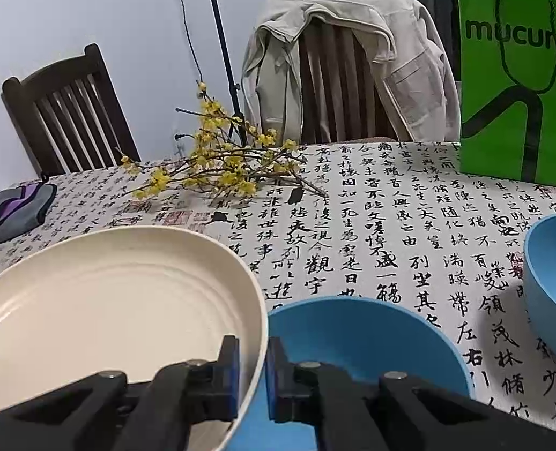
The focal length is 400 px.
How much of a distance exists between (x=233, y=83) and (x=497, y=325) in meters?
1.644

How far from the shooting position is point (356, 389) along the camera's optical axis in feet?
0.270

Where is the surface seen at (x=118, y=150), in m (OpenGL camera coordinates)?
(-0.507, 0.248, -1.197)

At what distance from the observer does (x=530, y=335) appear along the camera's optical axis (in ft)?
0.927

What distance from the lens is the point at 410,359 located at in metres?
0.232

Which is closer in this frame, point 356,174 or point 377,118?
point 356,174

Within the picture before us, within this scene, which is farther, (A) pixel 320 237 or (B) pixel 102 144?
(B) pixel 102 144

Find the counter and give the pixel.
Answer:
[399, 207]

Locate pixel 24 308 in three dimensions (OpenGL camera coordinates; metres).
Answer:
(-0.149, -0.047, -0.197)

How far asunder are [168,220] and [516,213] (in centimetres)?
44.8

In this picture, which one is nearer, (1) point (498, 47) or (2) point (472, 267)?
(2) point (472, 267)

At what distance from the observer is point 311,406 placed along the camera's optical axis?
8.8 centimetres

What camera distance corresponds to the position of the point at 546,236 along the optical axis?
0.293 metres

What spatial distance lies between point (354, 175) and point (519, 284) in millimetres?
283

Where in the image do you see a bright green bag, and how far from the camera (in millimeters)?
(517, 79), 418 millimeters

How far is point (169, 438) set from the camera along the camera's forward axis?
6.0 centimetres

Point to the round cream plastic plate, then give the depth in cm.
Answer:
(99, 321), 19.1 cm

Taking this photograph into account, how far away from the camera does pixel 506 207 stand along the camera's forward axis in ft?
1.444

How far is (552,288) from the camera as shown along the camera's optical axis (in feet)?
0.973

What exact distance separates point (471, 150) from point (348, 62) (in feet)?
2.485
